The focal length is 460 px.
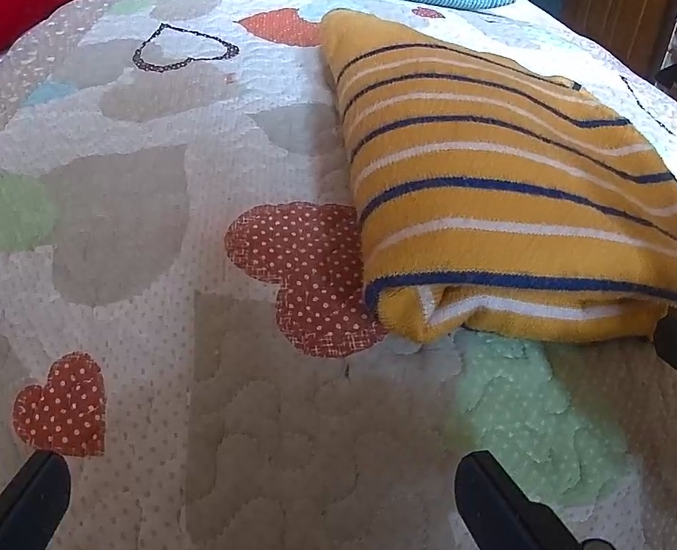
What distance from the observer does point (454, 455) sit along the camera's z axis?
0.15m

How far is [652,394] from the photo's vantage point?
181 millimetres

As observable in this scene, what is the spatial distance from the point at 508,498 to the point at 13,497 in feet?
0.35

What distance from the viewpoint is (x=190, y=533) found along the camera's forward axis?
12.1 centimetres

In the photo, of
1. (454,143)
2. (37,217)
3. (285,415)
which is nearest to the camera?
(285,415)

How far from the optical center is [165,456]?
13.8cm

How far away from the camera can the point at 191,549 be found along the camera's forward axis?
0.386 ft

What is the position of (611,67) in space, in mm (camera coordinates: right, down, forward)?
(390, -293, 508)

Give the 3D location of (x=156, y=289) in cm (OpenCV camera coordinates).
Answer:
(-8.0, 0.6, 19.1)

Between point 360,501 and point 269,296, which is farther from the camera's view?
point 269,296

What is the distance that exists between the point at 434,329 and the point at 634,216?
12.1cm

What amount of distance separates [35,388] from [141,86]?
0.936ft

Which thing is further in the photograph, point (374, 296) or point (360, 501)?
point (374, 296)

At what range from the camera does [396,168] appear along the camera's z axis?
183 mm

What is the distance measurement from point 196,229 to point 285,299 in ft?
0.21

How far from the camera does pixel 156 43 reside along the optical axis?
41.4 cm

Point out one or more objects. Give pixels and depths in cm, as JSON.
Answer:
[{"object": "heart-patterned quilt", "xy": [134, 268], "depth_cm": 19.8}]

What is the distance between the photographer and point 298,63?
15.05 inches
